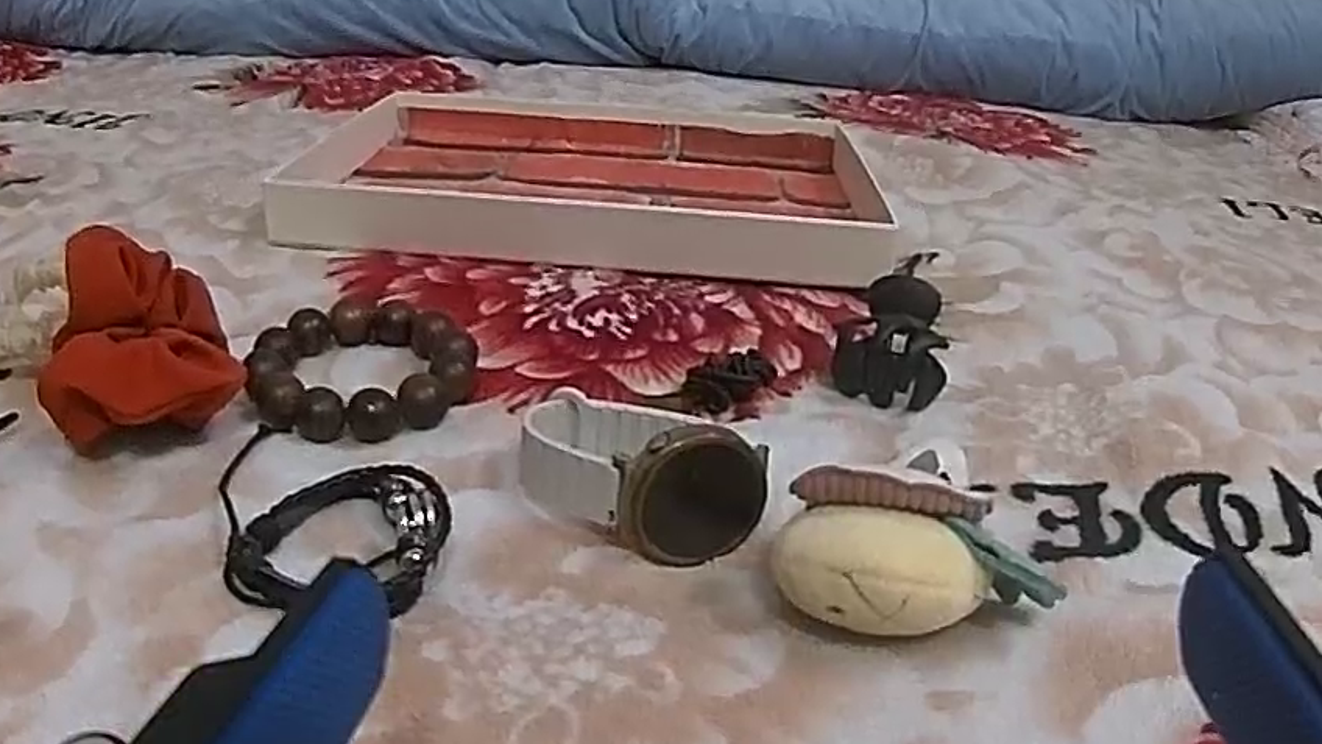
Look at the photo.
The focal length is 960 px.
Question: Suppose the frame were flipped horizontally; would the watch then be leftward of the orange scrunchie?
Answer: Yes.

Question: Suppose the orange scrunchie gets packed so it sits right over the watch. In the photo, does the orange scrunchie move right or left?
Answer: Right.

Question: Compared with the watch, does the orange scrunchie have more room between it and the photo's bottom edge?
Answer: Yes.

